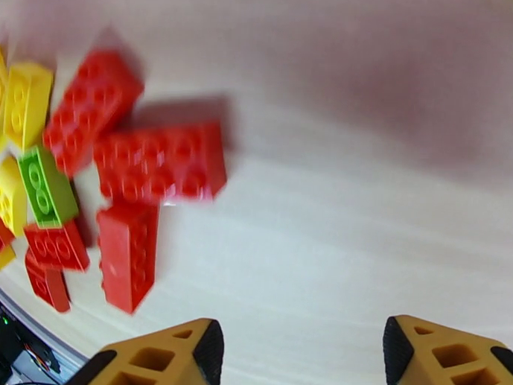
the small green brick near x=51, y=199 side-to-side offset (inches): 5.7 to the left
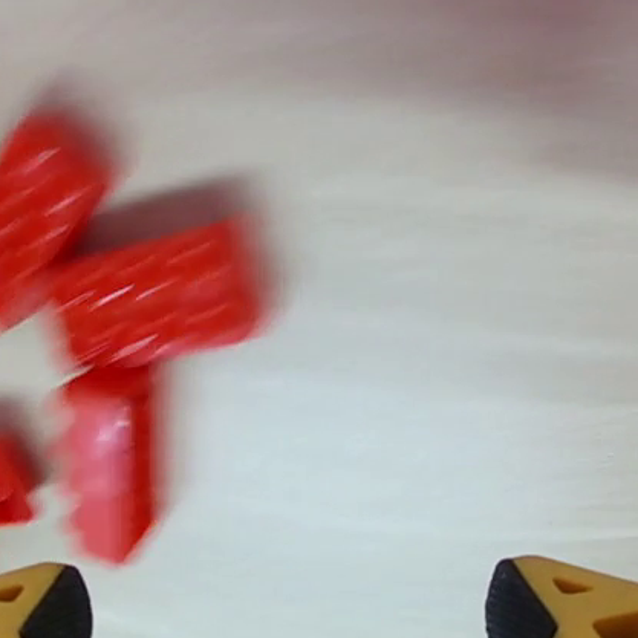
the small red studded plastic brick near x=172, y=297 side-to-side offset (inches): 1.2 to the left
